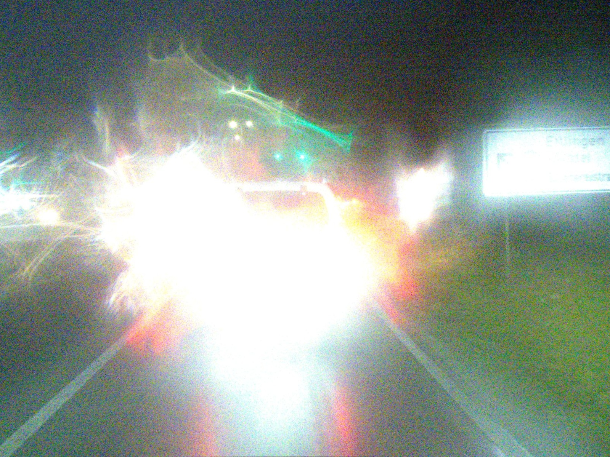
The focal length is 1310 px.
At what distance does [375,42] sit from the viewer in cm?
1744

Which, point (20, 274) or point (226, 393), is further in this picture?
point (20, 274)

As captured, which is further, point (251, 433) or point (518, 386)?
point (251, 433)

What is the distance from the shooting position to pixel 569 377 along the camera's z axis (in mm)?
10914

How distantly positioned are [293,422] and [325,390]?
48cm

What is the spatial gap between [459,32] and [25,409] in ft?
31.0

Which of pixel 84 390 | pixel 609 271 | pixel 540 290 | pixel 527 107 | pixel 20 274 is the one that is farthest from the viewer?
pixel 20 274

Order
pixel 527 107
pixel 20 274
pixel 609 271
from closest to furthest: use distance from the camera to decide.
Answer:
1. pixel 609 271
2. pixel 527 107
3. pixel 20 274

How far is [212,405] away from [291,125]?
9.99 feet

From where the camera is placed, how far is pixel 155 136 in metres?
13.8

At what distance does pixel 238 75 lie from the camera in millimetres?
13677

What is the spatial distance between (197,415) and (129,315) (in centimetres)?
126

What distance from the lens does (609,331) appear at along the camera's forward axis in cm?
1214

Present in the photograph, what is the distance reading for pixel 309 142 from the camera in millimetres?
13878

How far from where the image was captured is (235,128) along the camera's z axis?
13.8 metres

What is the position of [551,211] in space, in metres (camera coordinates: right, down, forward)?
(3.69, -0.26, 19.66)

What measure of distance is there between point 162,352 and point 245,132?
2.46 metres

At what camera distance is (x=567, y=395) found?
9578mm

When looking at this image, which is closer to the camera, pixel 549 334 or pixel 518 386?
pixel 518 386

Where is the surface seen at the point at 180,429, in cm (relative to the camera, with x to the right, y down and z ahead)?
(-130, 208, 1359)

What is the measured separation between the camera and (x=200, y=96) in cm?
1377

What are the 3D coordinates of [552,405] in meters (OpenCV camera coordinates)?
(1.73, 1.23, 9.19)

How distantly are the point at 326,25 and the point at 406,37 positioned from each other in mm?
3975
